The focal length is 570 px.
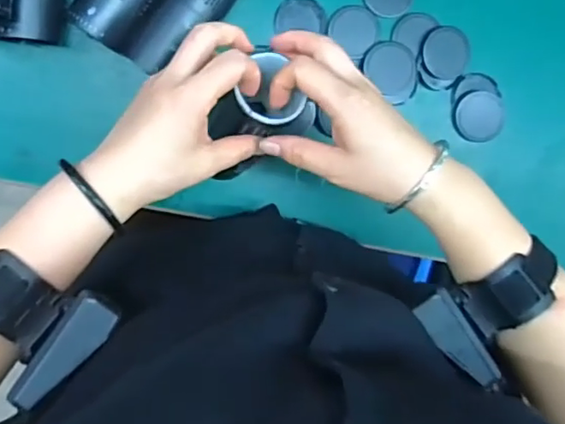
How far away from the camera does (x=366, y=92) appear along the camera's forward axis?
363mm

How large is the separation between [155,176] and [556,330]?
259 millimetres

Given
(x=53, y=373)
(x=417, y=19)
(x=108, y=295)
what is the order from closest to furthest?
(x=53, y=373) → (x=108, y=295) → (x=417, y=19)

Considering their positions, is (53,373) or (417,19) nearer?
(53,373)

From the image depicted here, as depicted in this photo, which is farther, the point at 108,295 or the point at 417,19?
the point at 417,19

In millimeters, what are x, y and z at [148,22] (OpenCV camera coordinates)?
(-115, -164, 473)

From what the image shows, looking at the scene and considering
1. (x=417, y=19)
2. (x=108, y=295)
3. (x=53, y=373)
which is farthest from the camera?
(x=417, y=19)

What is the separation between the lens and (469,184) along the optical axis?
365mm

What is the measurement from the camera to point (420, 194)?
35.9 cm

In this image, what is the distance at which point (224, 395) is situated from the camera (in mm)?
209

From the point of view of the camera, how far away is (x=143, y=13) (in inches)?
18.55

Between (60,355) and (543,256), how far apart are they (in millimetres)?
293

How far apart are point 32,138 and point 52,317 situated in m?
0.25

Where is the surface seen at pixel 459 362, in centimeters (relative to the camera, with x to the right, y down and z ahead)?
(11.0, 9.1, 37.2)

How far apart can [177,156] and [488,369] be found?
0.772 ft

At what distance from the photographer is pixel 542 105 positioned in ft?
1.89

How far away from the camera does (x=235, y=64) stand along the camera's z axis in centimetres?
34.7

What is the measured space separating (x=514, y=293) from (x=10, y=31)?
42.6 cm

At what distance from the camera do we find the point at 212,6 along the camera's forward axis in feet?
1.56

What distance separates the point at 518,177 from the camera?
59.9 cm

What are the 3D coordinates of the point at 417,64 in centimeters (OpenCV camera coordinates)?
(13.2, -14.6, 54.5)

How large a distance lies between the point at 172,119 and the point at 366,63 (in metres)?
0.26
